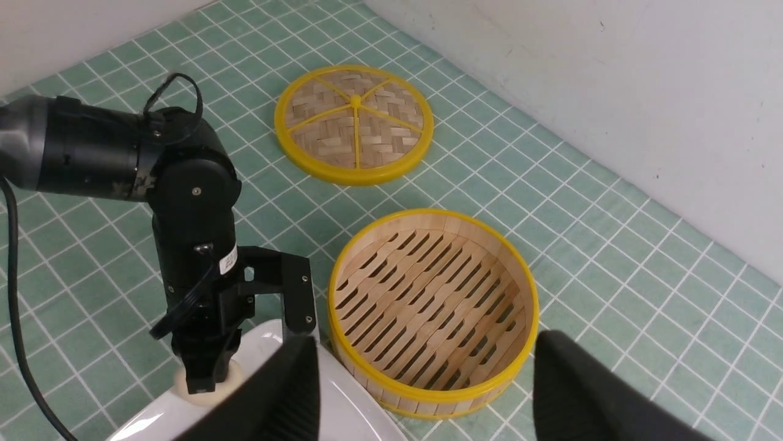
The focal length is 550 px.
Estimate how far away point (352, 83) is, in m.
0.810
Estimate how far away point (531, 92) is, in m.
0.822
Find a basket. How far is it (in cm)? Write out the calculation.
Position in the image: (433, 297)
Opposite edges: (358, 233), (505, 386)
Apparent span = sqrt((505 - 358)^2 + (386 - 233)^2) = 212 px
True span: about 22.5 cm
Depth = focal length * true span / apparent span = 550 * 22.5 / 212 = 58.4 cm
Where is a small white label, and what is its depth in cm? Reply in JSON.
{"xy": [229, 261], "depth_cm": 41.6}
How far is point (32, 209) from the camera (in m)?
0.677
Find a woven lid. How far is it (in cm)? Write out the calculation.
Position in the image: (352, 114)
Opposite edges: (275, 125), (432, 125)
Apparent span = 432 - 275 = 157 px
True span: about 22.0 cm
Depth = focal length * true span / apparent span = 550 * 22.0 / 157 = 77.1 cm
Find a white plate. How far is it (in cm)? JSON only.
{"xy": [355, 420], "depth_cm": 55.4}
